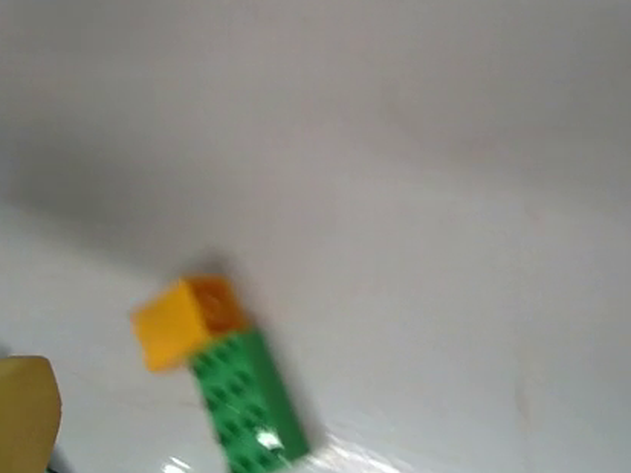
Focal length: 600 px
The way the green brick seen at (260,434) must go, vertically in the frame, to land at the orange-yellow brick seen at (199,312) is up.
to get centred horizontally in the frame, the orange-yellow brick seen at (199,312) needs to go right.
